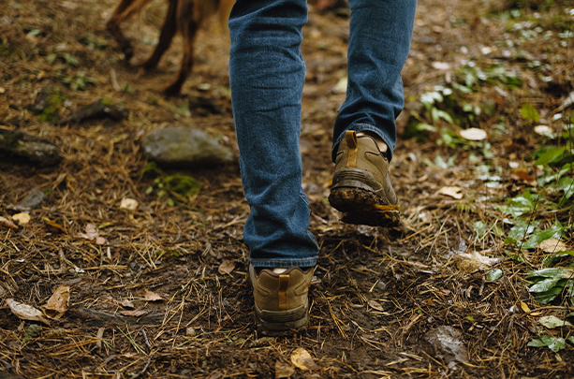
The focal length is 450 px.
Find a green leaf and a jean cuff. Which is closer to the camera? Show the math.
Green leaf: at (544, 236), depth ~ 80.6 cm
Jean cuff: at (283, 263), depth ~ 68.8 cm
Compare the depths: 68.8 < 80.6
Closer to the camera: jean cuff
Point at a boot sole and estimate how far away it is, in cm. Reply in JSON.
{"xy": [363, 206], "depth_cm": 73.0}
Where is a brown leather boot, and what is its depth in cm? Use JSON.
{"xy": [363, 183], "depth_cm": 72.9}
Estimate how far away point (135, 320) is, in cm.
74.2
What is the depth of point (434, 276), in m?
0.809
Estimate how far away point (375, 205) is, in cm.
73.3
